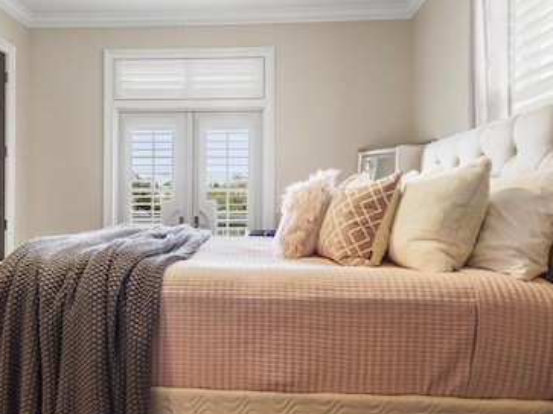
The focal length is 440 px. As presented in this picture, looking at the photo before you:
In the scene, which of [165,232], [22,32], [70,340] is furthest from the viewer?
[22,32]

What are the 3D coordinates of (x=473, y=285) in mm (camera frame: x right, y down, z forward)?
(576, 231, 1380)

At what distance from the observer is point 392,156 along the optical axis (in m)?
3.61

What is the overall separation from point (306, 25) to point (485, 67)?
1837 millimetres

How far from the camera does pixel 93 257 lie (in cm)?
138

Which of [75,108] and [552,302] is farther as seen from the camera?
[75,108]

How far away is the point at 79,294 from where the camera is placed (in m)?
1.28

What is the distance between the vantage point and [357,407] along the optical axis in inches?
51.8

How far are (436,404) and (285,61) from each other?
3.16 meters

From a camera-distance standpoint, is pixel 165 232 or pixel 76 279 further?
pixel 165 232

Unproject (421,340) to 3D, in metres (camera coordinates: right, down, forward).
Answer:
(0.41, 0.38, 1.33)

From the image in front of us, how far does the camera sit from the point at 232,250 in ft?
6.73

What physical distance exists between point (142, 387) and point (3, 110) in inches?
126

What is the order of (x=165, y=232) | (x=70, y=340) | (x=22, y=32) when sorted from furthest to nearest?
1. (x=22, y=32)
2. (x=165, y=232)
3. (x=70, y=340)

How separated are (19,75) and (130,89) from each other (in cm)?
95

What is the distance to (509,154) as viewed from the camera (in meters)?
1.90

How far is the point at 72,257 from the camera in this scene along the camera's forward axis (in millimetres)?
1381

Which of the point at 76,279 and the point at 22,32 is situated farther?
the point at 22,32

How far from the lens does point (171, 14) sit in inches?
149

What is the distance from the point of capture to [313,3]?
147 inches

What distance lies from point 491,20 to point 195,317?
7.21 feet

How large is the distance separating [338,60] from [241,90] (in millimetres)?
879

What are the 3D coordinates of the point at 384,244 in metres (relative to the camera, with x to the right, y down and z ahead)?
(0.40, 0.14, 1.71)
